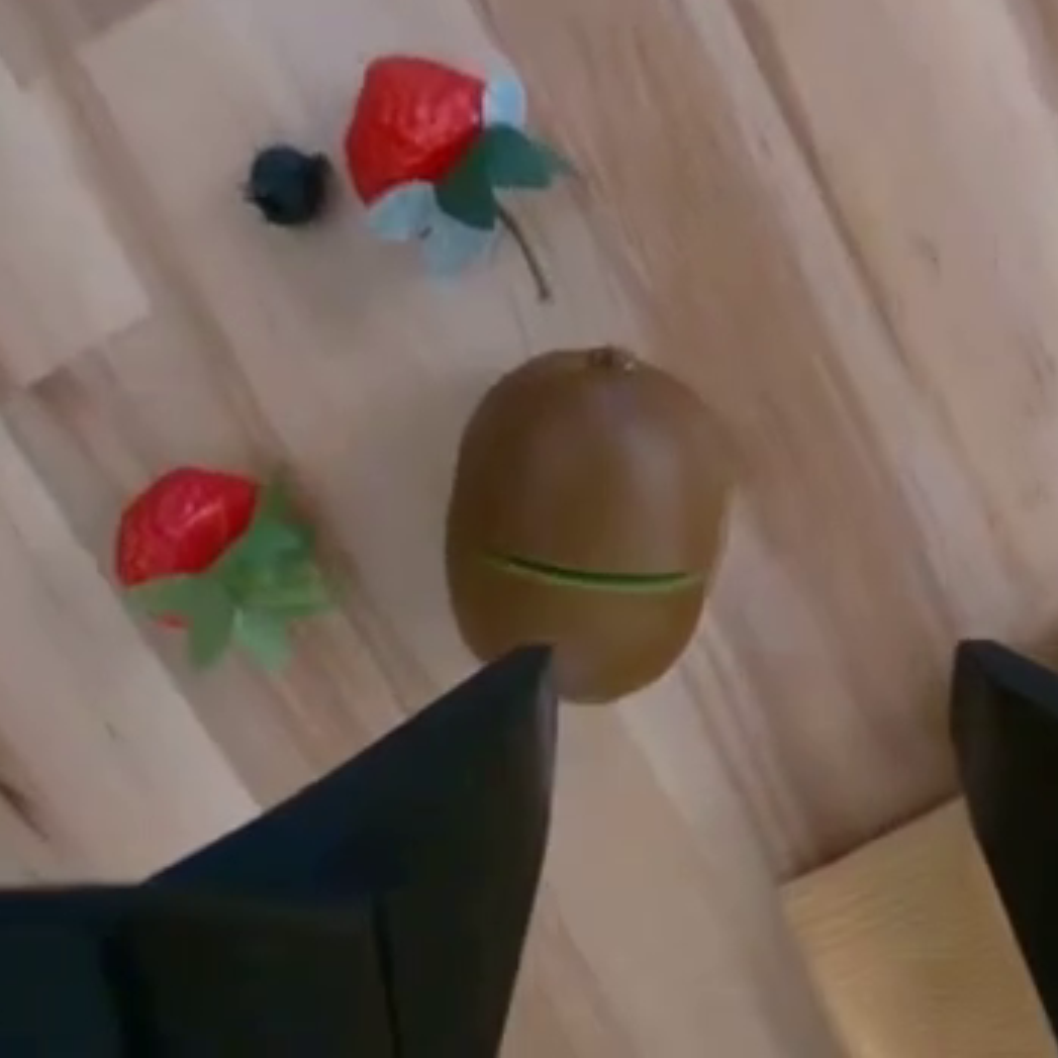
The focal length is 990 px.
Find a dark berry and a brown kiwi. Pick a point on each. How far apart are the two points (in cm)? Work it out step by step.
Dark berry: at (286, 183), depth ≈ 18.8 cm
Brown kiwi: at (589, 525), depth ≈ 16.5 cm
Offset in the image plane ≈ 8.9 cm
Depth offset = 18.8 - 16.5 = 2.3 cm
Total distance = sqrt(offset in the image plane^2 + depth offset^2) = sqrt(8.9^2 + 2.3^2) = 9.2 cm
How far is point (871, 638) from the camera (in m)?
0.216
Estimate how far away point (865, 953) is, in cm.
23.1
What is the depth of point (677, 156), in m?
0.196
